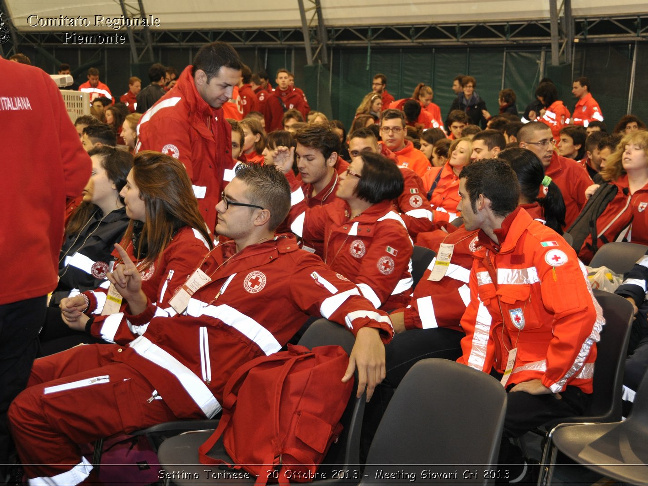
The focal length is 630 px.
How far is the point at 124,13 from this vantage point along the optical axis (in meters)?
15.6

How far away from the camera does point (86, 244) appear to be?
129 inches

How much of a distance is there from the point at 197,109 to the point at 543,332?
239cm

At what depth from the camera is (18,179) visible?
2146mm

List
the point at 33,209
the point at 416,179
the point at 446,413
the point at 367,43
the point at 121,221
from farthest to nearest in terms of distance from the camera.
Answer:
the point at 367,43
the point at 416,179
the point at 121,221
the point at 33,209
the point at 446,413

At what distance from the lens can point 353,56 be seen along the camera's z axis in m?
14.0

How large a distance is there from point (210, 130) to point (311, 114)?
15.5 feet

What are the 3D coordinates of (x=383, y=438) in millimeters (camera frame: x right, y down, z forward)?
(190, 625, 2013)

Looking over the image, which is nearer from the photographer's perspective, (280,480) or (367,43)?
(280,480)

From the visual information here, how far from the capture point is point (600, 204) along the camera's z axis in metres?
4.44

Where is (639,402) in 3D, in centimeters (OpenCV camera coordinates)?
(121, 61, 240)

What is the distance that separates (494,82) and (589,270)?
32.3 feet

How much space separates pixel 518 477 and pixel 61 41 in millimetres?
17506

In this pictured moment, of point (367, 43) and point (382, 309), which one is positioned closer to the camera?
point (382, 309)

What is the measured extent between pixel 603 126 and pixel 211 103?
5690 millimetres

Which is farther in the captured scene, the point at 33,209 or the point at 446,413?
the point at 33,209

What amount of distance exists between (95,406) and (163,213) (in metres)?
0.92

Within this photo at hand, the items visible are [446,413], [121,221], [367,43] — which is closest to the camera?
[446,413]

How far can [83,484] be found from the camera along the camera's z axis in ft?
7.63

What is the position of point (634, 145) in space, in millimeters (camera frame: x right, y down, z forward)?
(2093, -659, 4204)

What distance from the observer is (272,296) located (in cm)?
238

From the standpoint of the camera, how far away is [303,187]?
4.31 metres

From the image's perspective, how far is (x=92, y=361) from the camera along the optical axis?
2.67 meters
